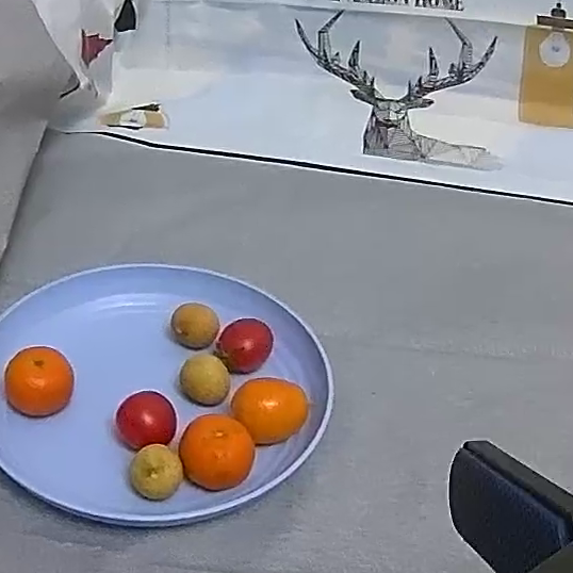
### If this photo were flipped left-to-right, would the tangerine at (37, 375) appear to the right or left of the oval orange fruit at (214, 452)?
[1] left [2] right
[2]

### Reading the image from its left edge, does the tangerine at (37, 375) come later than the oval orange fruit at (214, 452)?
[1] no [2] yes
[1]

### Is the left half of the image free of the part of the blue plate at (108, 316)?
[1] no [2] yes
[1]

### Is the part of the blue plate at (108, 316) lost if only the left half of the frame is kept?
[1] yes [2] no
[2]

